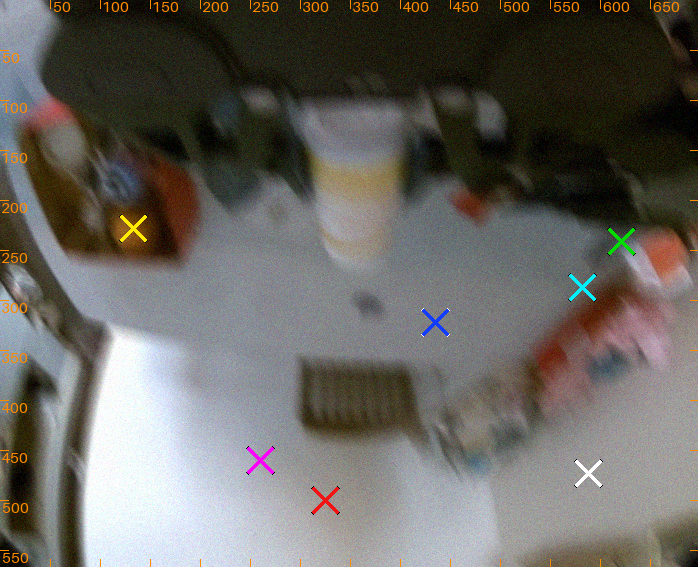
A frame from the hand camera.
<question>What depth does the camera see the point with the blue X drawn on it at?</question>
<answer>55.8 cm</answer>
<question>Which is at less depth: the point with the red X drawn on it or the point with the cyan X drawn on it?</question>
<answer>the point with the cyan X drawn on it</answer>
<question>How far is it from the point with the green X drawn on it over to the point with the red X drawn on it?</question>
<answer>116.7 cm</answer>
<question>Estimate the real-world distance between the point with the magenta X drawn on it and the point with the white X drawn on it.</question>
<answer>108.6 cm</answer>
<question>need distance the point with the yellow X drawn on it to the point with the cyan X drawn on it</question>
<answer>73.5 cm</answer>
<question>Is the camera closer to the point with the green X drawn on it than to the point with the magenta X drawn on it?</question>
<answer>yep</answer>
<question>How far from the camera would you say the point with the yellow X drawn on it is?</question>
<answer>28.0 cm</answer>
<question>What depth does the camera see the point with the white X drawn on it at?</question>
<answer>61.9 cm</answer>
